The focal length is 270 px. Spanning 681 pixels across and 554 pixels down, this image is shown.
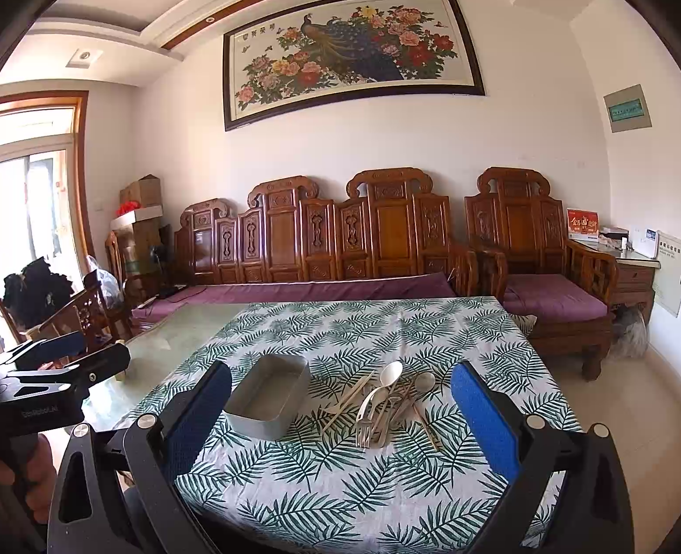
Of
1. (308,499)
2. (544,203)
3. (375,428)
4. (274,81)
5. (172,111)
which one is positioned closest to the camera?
(308,499)

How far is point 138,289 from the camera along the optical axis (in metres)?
1.59

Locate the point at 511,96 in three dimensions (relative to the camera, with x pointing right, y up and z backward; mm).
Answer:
(1088, 1173, -1188)

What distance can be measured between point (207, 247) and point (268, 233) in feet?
1.80

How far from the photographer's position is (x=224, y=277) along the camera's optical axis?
1.85 metres

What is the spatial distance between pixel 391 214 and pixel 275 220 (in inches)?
29.55

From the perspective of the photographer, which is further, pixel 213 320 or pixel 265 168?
pixel 265 168

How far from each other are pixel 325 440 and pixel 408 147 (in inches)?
61.86

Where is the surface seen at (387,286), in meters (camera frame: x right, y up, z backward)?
(0.246, -0.049, -1.406)

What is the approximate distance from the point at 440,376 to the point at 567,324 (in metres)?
0.80

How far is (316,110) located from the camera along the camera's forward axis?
1.52 metres

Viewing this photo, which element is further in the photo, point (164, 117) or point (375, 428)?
point (164, 117)

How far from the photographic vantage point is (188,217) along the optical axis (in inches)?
74.88

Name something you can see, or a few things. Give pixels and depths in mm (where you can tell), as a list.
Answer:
- leaf-print tablecloth (343, 476): 323 mm
- metal spoon (424, 382): 500 mm
- white spoon (390, 373): 545 mm
- empty grey metal tray (268, 399): 513 mm
- glass-topped table (189, 327)

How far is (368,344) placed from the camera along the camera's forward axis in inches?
27.31

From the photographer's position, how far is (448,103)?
1.32m

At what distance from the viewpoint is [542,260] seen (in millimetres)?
1302

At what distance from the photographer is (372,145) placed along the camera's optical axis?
1.52 meters
